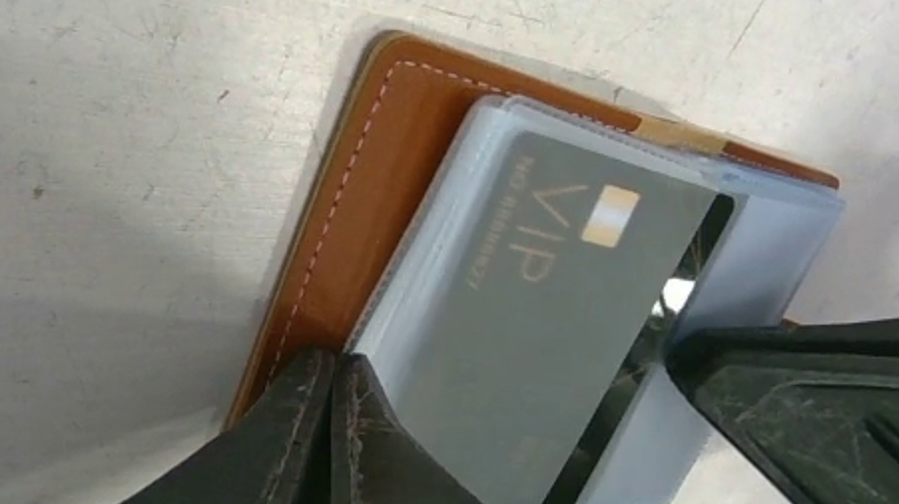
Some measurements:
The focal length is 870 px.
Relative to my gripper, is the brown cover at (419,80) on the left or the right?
right
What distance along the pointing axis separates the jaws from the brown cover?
2.4 cm
